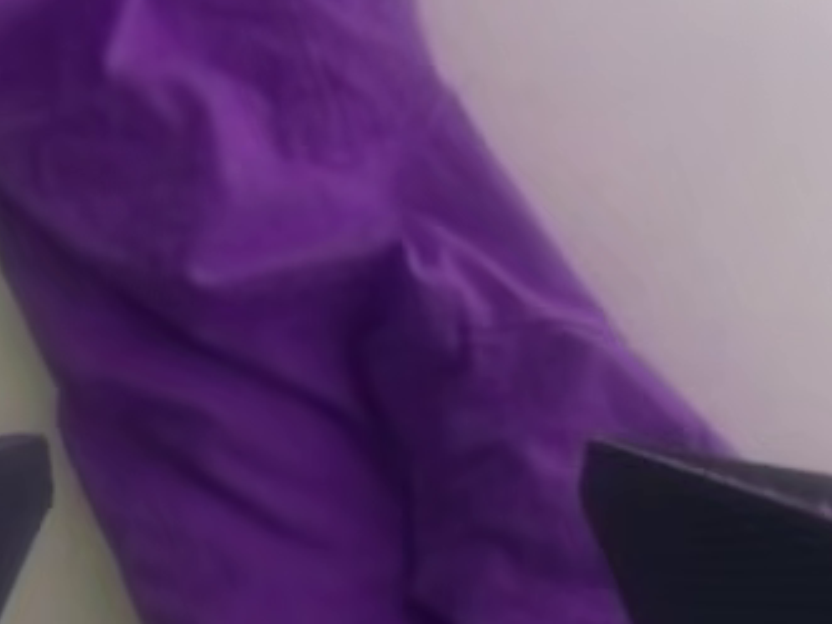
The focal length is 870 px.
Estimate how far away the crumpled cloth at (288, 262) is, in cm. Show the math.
Actual size: about 12.4 cm
Endpoints: (52, 370), (499, 168)
Size in pixels = sqrt((499 - 52)^2 + (370 - 168)^2) = 491 px
Distance from the camera = focal length * actual size / size in pixels = 870 * 12.4 / 491 = 22.0 cm
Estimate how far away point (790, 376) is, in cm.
25.0
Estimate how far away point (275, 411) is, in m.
0.202
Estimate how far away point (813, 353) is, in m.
0.251
